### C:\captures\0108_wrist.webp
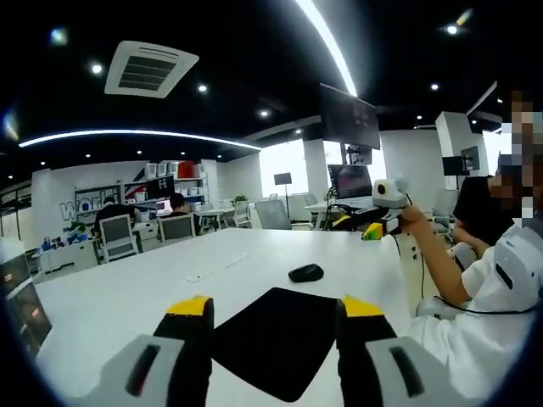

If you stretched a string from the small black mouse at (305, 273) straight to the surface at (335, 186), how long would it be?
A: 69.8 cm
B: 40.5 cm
A
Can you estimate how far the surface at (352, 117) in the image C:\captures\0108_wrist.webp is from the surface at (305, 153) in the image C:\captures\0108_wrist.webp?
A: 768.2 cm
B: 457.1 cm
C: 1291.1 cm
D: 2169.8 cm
B
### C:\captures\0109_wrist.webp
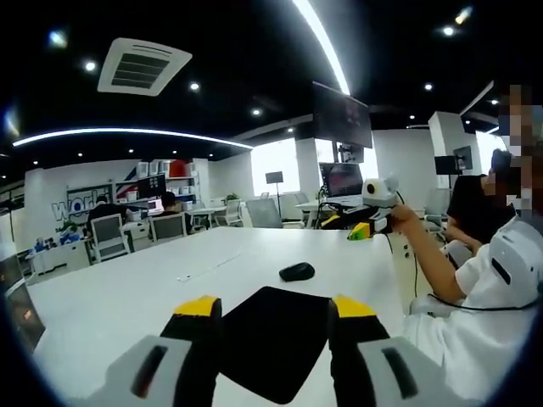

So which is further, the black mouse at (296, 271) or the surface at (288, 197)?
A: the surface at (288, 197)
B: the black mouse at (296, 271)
A
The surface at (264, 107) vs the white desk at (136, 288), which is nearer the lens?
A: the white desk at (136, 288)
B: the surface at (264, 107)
A
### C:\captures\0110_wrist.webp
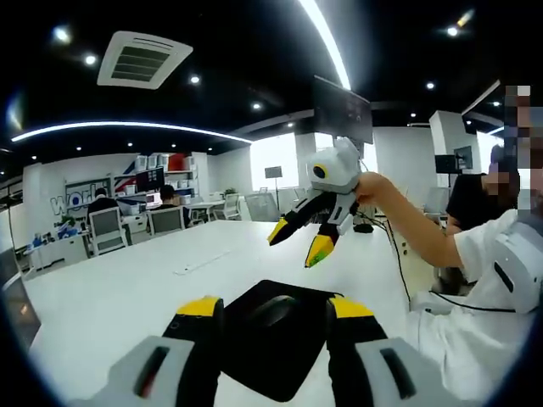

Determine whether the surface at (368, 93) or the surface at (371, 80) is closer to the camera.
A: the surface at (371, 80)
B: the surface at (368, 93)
A
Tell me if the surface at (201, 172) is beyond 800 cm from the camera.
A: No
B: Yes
A
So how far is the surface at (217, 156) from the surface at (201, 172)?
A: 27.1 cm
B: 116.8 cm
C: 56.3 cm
B
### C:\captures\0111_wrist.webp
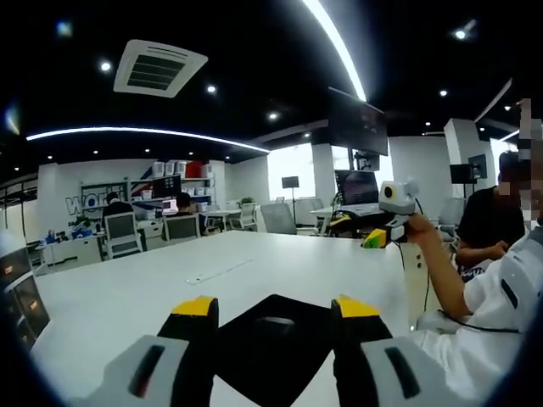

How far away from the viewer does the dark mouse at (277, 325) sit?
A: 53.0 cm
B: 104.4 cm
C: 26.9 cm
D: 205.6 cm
C
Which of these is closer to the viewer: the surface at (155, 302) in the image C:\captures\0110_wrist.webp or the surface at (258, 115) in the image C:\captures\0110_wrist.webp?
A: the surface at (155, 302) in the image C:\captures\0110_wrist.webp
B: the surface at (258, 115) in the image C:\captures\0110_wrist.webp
A
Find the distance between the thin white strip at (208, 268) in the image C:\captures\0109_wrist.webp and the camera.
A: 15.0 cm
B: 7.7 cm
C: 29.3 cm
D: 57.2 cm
D
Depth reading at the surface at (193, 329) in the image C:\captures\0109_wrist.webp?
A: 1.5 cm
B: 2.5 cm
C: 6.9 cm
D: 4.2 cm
C
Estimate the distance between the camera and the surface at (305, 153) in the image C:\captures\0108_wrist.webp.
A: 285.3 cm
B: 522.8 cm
B
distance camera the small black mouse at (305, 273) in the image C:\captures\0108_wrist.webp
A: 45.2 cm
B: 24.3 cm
A
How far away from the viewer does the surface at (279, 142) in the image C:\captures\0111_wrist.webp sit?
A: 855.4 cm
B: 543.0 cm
B
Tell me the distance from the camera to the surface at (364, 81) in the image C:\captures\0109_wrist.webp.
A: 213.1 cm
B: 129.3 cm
A
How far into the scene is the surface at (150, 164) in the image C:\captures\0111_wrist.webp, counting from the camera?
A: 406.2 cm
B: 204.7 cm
A
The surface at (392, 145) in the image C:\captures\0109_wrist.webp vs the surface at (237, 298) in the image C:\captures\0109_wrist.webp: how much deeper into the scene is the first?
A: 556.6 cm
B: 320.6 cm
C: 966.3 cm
B
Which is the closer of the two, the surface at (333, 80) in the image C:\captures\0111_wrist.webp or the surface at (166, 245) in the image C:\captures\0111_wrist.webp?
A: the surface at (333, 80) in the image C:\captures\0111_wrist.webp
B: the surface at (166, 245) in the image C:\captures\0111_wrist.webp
B
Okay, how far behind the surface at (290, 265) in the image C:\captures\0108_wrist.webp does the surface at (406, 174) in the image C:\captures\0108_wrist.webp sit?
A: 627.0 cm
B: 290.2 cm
B
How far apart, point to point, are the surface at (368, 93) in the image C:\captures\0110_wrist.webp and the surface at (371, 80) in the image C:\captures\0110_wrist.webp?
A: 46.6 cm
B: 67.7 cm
A
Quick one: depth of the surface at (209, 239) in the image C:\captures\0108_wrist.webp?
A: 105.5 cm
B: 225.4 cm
A
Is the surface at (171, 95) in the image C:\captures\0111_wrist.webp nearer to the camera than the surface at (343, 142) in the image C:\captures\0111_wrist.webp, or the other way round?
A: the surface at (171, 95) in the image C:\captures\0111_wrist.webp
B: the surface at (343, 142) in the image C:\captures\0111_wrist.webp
B
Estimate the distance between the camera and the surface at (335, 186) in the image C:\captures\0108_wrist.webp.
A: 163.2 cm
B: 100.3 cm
B
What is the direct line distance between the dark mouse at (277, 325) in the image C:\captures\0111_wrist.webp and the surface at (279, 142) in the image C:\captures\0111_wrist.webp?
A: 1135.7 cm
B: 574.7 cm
B
